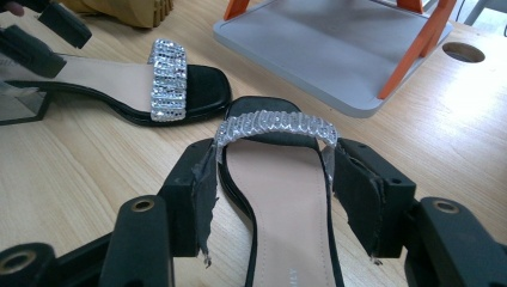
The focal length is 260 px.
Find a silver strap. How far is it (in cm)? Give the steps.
Position in the image: (168, 56)
Edge pixels: (153, 80), (185, 80)
Size in the image = 185 − 153 = 32 px
Actual size ≈ 2.8 cm
Depth = focal length × actual size / size in the image = 260 × 2.8 / 32 = 22.8 cm
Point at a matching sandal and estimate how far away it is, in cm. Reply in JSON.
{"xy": [166, 92], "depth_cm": 23.2}
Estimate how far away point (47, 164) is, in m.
0.223
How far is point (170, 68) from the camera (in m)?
0.240
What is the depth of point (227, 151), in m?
0.212
